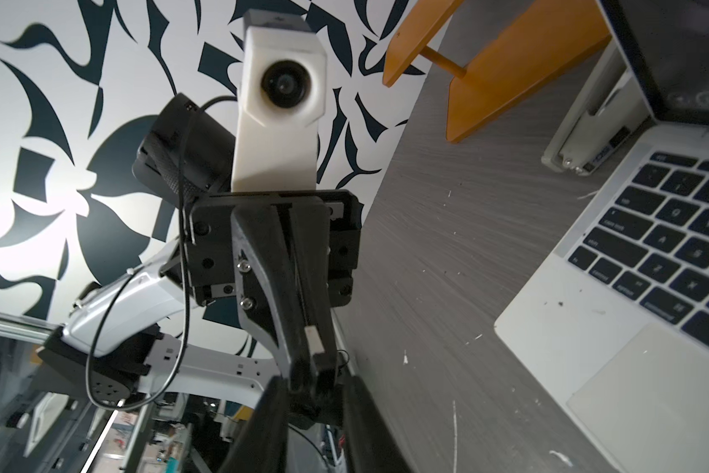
After going 10 inches forward, am I still short of the laptop at (620, 324)?
nope
how much left or right till im lined up with the laptop at (620, 324)
A rough figure will do. Write numbers in words.
right: nine inches
